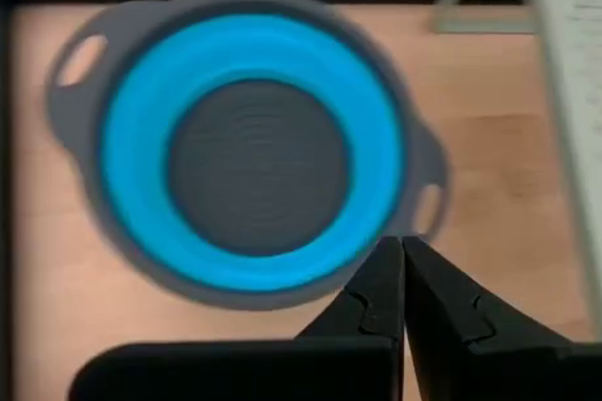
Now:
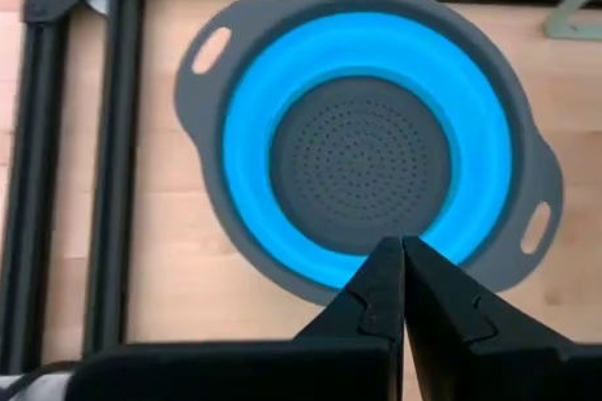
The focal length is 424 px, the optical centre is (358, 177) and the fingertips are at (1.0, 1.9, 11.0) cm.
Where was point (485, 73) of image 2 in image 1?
[369, 69]
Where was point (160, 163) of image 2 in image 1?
[43, 185]
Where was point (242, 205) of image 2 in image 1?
[135, 219]
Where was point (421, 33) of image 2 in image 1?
[305, 33]
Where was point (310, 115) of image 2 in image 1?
[206, 121]
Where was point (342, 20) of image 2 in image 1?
[223, 23]
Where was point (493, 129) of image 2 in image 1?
[382, 122]
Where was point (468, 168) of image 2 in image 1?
[363, 161]
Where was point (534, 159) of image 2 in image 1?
[419, 147]
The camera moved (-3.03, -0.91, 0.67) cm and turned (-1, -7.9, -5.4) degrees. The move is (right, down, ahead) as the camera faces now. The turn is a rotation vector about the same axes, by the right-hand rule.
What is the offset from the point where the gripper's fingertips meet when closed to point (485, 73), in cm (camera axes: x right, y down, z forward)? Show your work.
Same point in image 1: (369, 69)
Lens distortion: small
Without the rotation = (369, 69) rotated by (1, 7.9, 5.4) degrees = (439, 64)
Shift in x = 439 − 485 = -46 px
Pixels from centre = 439 − 358 = 81 px
Depth = (focal length × move right − pixels from centre × move ahead) / shift = (424 × (-3.03) − 81 × 0.67) / (-46) = (-1284.72 − 54.27) / (-46) = -1338.99 / (-46) = 29.1 cm
Right of the camera = (x − centre x) × depth / focal length = (485 − 358) × 29.1 / 424 = 8.7 cm
Down from the camera = (y − centre y) × depth / focal length = (73 − 177) × 29.1 / 424 = -7.1 cm
Offset = (right, down, depth) − fingertips = (8.7, -7.1, 29.1) − (1.0, 1.9, 11.0) = (7.7, -9.0, 18.1) cm
Would closing now pinch that exact spot? no
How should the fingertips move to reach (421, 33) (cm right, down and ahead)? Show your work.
Same point in image 1: (305, 33)
Lens distortion: small
Without the rotation = (305, 33) rotated by (1, 7.9, 5.4) degrees = (378, 24)
Shift in x = 378 − 421 = -43 px
Pixels from centre = 378 − 358 = 20 px
Depth = (focal length × move right − pixels from centre × move ahead) / shift = (424 × (-3.03) − 20 × 0.67) / (-43) = (-1284.72 − 13.4) / (-43) = -1298.12 / (-43) = 30.2 cm
Right of the camera = (x − centre x) × depth / focal length = (421 − 358) × 30.2 / 424 = 4.5 cm
Down from the camera = (y − centre y) × depth / focal length = (33 − 177) × 30.2 / 424 = -10.3 cm
Offset = (right, down, depth) − fingertips = (4.5, -10.3, 30.2) − (1.0, 1.9, 11.0) = (3.5, -12.2, 19.2) cm
Would closing now pinch that exact spot? no
